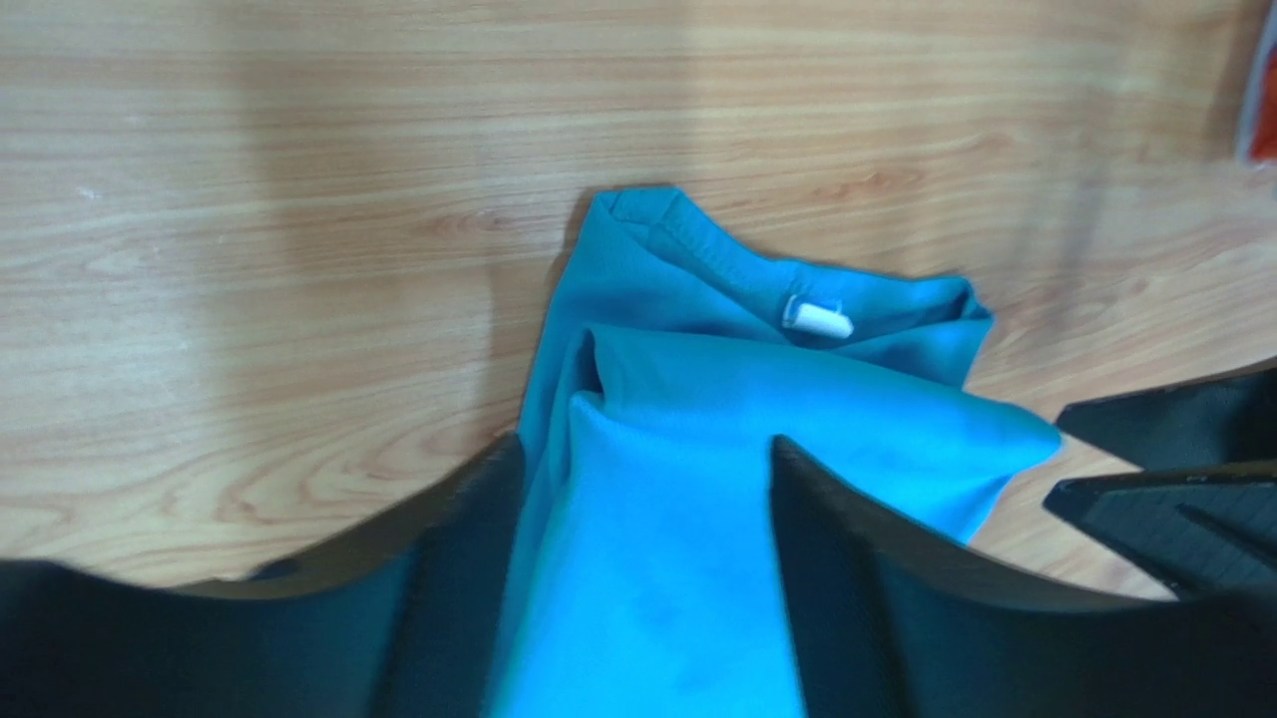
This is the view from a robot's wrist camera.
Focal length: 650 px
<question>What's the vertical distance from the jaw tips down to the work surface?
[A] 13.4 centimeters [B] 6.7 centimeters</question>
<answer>[B]</answer>
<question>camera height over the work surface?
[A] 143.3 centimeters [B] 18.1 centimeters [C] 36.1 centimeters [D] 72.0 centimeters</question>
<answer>[B]</answer>
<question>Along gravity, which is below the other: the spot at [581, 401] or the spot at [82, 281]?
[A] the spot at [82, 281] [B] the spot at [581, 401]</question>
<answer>[A]</answer>
